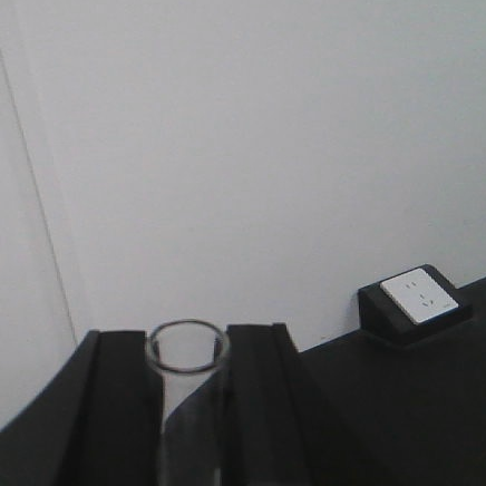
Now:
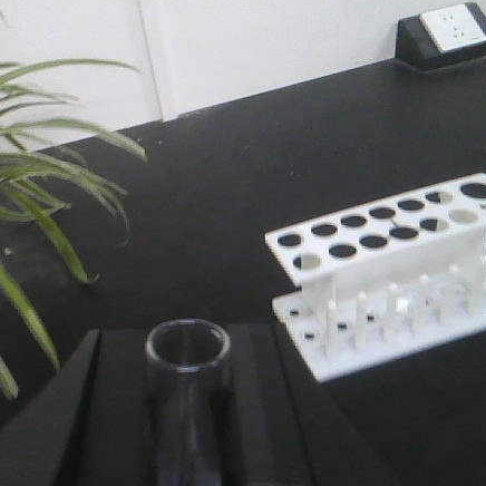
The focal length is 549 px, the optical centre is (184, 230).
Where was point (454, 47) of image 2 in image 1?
[428, 317]
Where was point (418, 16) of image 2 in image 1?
[378, 284]
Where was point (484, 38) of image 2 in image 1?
[455, 304]
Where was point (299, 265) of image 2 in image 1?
out of view
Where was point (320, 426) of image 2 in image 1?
on the gripper
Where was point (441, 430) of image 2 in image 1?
out of view
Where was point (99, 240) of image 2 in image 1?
out of view
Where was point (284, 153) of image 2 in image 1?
out of view
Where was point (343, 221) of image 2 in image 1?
out of view
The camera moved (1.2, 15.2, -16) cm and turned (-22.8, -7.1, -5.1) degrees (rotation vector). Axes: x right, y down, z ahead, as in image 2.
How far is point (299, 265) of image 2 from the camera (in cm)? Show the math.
Match in image 1: out of view, so can't triangulate
Depth ≈ 47.2 cm
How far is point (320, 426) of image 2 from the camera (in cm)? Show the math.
Match in image 1: it moves with the camera, so can't triangulate
Depth ≈ 8.2 cm
